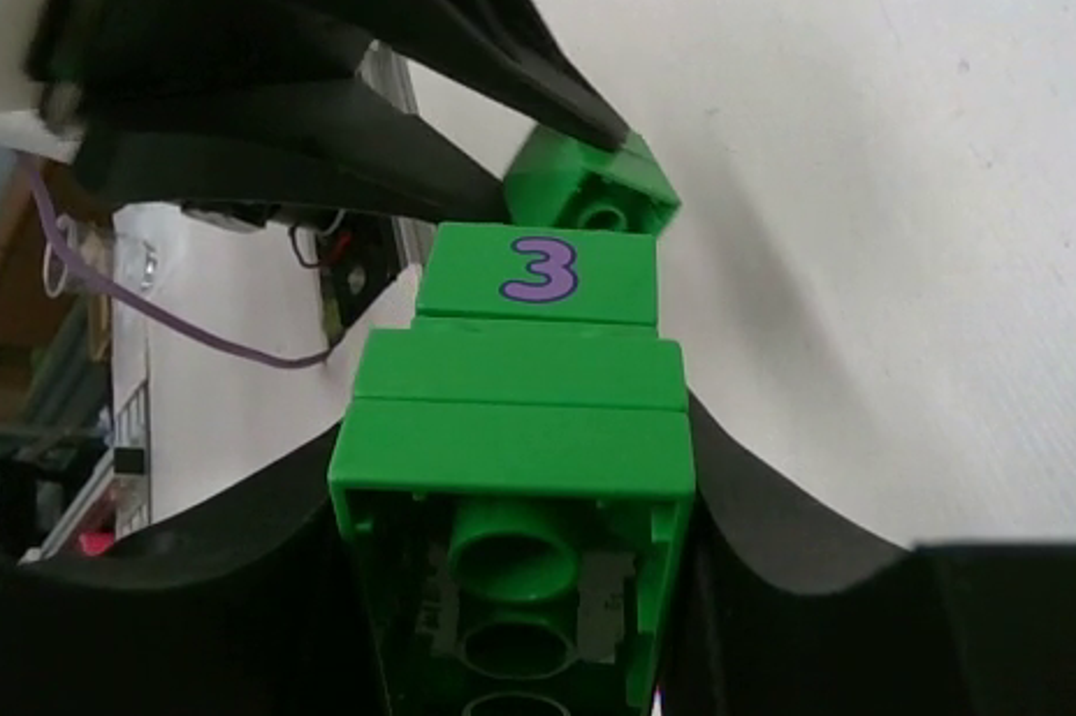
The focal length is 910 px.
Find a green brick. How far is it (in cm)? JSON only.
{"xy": [569, 184], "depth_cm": 23.1}
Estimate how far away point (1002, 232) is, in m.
0.316
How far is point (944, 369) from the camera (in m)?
0.323
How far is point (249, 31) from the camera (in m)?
0.221
